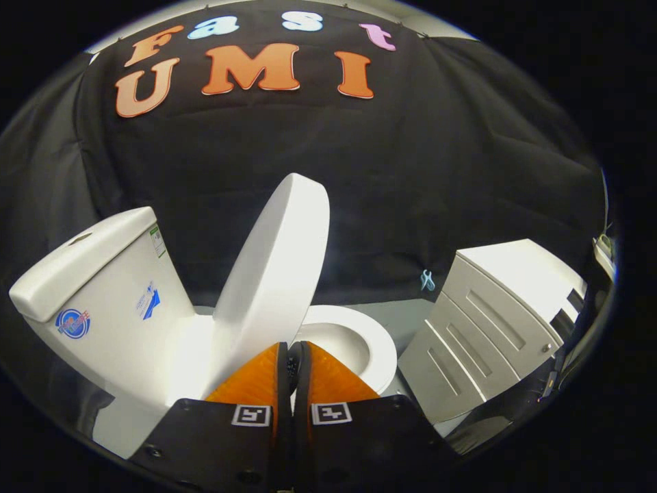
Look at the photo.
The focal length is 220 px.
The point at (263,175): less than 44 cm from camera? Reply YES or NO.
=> NO.
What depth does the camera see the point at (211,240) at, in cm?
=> Roughly 104.0 cm.
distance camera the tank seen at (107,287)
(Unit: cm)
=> Roughly 19.9 cm.
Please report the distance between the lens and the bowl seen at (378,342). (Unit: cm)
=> Roughly 47.5 cm.
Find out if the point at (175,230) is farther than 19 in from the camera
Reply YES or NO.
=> YES.
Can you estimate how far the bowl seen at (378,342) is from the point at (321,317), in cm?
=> Roughly 16.8 cm.
